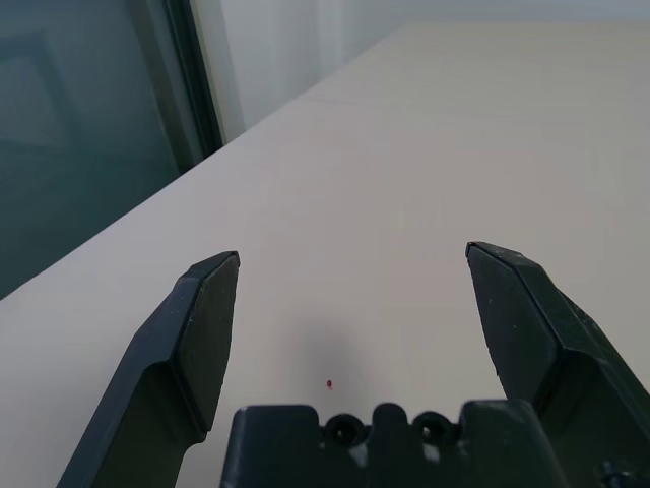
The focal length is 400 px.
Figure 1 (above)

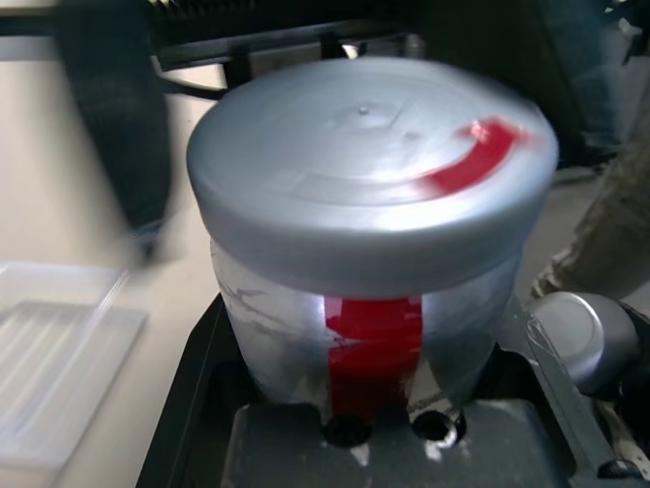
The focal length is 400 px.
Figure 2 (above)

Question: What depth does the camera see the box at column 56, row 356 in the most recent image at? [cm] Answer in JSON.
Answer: {"answer_cm": 22.7}

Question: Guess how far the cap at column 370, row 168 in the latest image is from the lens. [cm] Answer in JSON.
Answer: {"answer_cm": 5.7}

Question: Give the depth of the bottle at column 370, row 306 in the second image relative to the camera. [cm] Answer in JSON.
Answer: {"answer_cm": 5.7}

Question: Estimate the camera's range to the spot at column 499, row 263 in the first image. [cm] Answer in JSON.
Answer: {"answer_cm": 10.2}

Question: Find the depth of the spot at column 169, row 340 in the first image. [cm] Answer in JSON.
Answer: {"answer_cm": 7.9}

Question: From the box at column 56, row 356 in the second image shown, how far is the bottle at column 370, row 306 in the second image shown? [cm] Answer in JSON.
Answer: {"answer_cm": 24.1}

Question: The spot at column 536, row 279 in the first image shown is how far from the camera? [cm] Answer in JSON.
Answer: {"answer_cm": 9.1}

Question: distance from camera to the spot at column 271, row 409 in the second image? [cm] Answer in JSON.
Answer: {"answer_cm": 6.3}

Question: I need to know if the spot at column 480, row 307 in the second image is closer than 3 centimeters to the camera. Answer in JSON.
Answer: {"answer": false}

